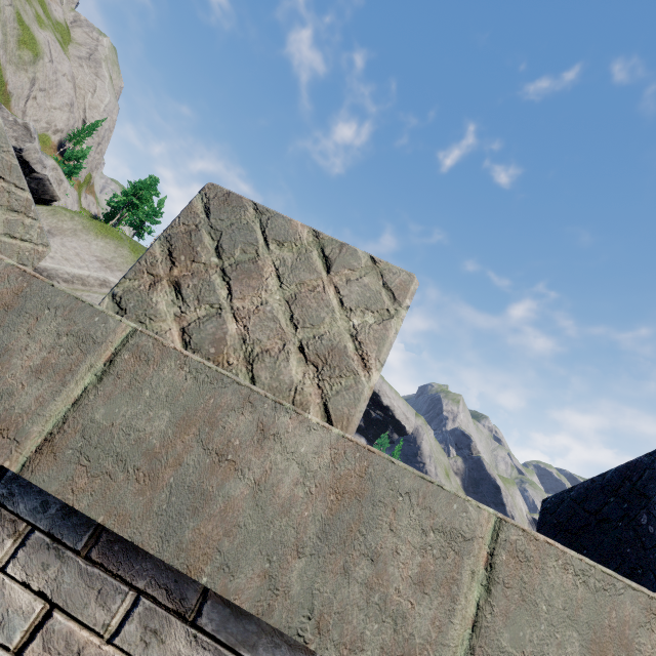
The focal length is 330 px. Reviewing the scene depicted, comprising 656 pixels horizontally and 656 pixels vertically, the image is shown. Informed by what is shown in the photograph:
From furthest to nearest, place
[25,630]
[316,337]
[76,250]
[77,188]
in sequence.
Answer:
[77,188]
[76,250]
[316,337]
[25,630]

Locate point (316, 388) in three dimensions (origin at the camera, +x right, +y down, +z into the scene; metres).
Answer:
(-0.05, 0.28, 1.48)

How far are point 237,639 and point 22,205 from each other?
329 centimetres

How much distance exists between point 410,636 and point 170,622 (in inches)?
26.1

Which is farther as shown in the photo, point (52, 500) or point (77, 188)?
point (77, 188)

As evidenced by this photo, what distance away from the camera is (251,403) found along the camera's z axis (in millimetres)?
1085

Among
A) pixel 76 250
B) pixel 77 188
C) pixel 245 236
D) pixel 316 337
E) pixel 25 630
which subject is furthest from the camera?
pixel 77 188

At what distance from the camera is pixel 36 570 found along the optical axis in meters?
0.94

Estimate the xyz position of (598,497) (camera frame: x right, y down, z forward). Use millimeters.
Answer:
(1711, 1075, 2078)

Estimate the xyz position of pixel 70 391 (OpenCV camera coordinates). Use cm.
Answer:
(-83, 20, 105)

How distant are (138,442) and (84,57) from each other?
95061mm

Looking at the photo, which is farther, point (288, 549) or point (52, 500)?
point (52, 500)

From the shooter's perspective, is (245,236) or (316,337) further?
(245,236)

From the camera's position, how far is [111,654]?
2.89 ft

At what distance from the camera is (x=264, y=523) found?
96 centimetres

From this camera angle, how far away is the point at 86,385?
106cm

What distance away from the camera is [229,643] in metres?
0.90

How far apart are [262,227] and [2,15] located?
237 ft

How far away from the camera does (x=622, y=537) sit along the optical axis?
182 cm

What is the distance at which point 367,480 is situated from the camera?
1025 millimetres

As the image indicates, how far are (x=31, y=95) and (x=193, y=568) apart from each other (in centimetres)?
7308

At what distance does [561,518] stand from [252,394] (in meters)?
2.46

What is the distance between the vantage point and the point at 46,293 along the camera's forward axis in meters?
1.17
